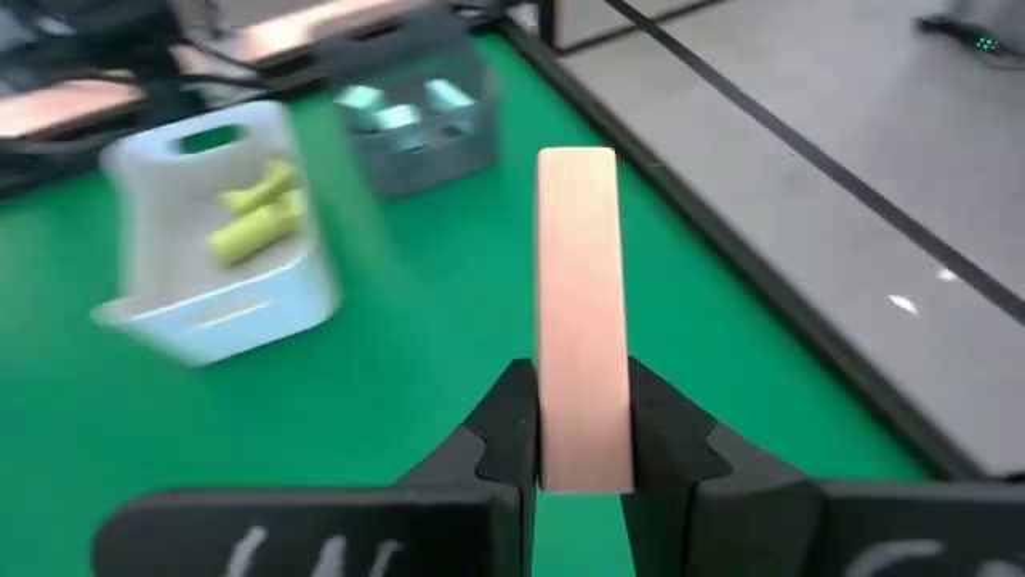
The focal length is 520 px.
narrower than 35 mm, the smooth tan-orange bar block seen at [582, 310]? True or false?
True.
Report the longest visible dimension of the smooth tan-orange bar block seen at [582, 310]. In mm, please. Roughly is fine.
About 62 mm.
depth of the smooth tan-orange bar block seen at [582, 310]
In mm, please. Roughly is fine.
About 91 mm.
